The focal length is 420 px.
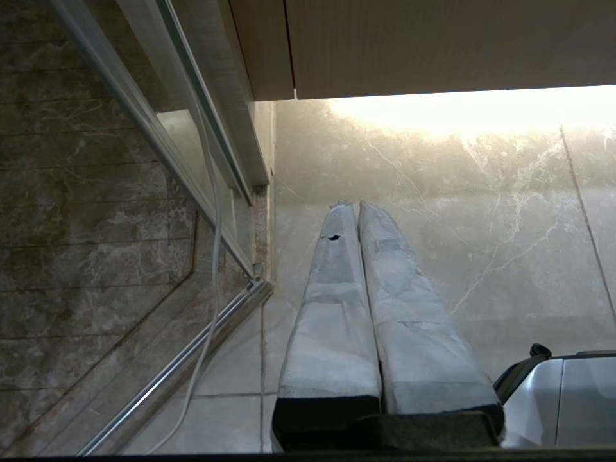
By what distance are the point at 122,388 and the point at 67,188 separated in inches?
15.07

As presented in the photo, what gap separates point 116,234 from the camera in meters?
0.726

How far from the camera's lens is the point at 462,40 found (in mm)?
506

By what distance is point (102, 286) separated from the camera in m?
0.688

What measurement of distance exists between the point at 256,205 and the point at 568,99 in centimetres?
65.7

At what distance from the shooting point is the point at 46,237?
2.384 ft

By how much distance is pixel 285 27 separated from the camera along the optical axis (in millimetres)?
482

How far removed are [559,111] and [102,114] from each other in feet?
2.970

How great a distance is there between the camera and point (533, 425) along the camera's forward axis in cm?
40.0

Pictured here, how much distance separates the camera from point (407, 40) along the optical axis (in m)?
0.503

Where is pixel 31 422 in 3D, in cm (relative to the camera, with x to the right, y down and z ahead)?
(-41.5, 28.7, 61.3)

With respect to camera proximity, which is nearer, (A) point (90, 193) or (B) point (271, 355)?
(B) point (271, 355)

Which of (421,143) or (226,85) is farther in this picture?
(421,143)

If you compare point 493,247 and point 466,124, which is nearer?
point 493,247

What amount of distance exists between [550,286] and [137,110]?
68.5 cm

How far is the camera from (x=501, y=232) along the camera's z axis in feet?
2.369

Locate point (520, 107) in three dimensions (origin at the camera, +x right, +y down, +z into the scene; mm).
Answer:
(419, -245, 816)

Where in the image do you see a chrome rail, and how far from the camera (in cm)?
(178,361), 62.3 cm
